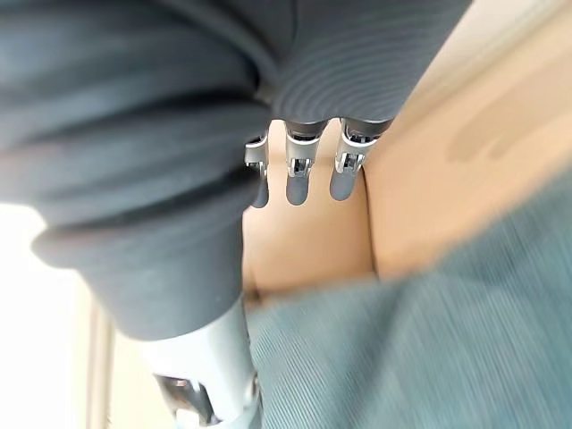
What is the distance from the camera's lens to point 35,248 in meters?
0.05

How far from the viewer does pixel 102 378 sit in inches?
15.00

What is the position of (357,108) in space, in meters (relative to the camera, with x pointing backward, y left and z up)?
(-0.084, -0.024, 0.036)

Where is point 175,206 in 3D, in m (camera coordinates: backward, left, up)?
(-0.054, 0.021, 0.004)

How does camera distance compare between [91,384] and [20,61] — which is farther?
[91,384]

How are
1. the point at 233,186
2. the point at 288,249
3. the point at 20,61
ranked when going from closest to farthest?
1. the point at 20,61
2. the point at 233,186
3. the point at 288,249

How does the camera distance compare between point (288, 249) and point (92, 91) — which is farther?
point (288, 249)

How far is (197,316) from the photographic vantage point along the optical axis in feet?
0.23

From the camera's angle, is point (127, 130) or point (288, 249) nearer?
point (127, 130)

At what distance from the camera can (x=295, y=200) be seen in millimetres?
176

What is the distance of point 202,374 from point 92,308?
41.1 centimetres

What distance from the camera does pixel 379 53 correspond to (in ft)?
0.21

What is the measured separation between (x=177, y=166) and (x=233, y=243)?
2.5cm

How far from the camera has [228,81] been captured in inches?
2.06

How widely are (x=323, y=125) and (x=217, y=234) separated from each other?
83mm

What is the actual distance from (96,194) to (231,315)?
4.7cm

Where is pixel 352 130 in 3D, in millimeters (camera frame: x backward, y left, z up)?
(-115, -31, 41)

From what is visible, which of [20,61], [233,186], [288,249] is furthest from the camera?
[288,249]

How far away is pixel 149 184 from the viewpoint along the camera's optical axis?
0.05 metres

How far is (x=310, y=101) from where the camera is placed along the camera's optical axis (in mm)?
77

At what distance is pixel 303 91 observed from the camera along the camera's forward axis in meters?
0.07

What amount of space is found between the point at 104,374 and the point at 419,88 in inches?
20.45
